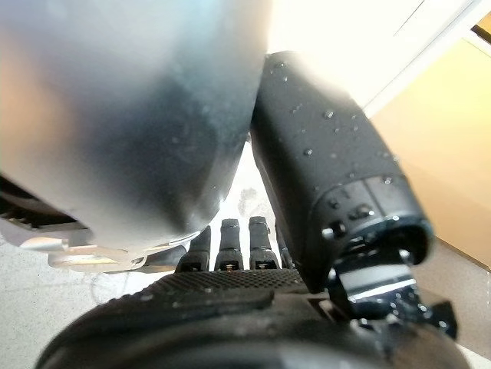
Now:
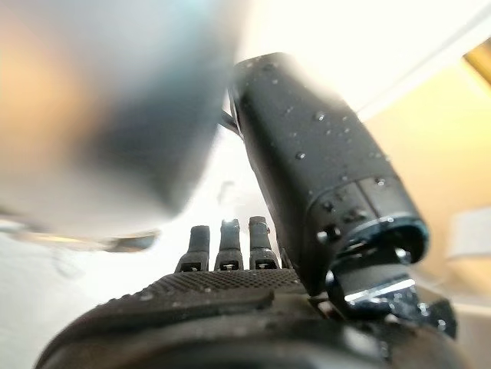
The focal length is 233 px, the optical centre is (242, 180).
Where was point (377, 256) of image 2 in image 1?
on the gripper
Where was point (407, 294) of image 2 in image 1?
on the gripper
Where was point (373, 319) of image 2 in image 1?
on the gripper
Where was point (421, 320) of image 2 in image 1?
on the gripper
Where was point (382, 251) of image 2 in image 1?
on the gripper
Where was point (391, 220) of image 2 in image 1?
on the gripper
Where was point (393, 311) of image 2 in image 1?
on the gripper
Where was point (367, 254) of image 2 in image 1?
on the gripper
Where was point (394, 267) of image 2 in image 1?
on the gripper
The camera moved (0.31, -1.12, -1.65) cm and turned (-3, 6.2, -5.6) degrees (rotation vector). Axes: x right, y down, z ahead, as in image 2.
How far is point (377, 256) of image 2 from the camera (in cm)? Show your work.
In image 1: it moves with the camera, so can't triangulate
Depth by eye ≈ 5.0 cm
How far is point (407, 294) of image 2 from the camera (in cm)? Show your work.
In image 1: it moves with the camera, so can't triangulate
Depth by eye ≈ 4.7 cm
